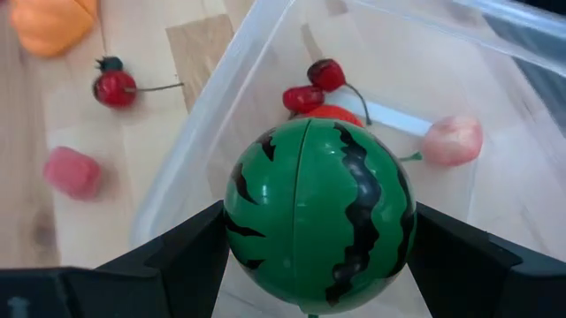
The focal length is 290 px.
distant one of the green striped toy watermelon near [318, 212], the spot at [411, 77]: The spot at [411, 77].
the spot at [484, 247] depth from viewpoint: 6.6 cm.
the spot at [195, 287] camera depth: 7.4 cm.
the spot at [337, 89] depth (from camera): 19.2 cm.
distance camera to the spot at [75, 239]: 15.9 cm.
